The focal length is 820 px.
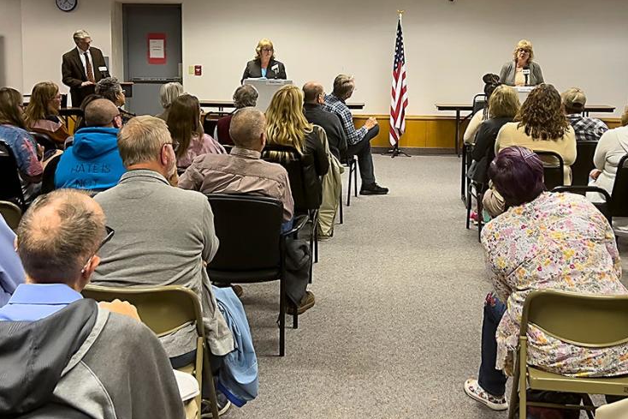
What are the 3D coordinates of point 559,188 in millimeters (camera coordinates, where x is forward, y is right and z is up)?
(4135, 1253, 110)

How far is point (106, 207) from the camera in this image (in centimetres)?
301

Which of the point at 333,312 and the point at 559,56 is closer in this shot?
the point at 333,312

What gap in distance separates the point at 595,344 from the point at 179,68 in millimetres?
11148

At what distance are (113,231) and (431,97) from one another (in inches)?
412

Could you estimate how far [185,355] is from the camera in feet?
9.68

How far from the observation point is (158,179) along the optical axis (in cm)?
312

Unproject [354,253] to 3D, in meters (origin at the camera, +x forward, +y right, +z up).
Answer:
(6.46, 0.32, -0.34)

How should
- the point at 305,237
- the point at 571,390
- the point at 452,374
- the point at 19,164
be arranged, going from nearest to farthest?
the point at 571,390 < the point at 452,374 < the point at 305,237 < the point at 19,164

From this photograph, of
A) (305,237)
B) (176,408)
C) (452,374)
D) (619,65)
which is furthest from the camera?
(619,65)

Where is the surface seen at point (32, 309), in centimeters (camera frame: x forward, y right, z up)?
(174, -59, -21)

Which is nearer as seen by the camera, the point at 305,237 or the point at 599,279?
the point at 599,279

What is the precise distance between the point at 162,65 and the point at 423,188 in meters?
5.65

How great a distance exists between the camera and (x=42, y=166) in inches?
230

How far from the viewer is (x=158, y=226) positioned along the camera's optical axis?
302cm

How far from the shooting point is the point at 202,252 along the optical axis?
3.12 metres

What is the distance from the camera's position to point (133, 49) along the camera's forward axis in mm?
13219

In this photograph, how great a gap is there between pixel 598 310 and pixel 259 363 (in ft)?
6.34

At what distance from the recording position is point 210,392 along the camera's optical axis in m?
3.16

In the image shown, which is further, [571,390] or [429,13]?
[429,13]

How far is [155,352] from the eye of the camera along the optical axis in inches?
71.6

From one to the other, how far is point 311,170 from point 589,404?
2546 millimetres

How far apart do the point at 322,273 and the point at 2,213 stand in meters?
2.45
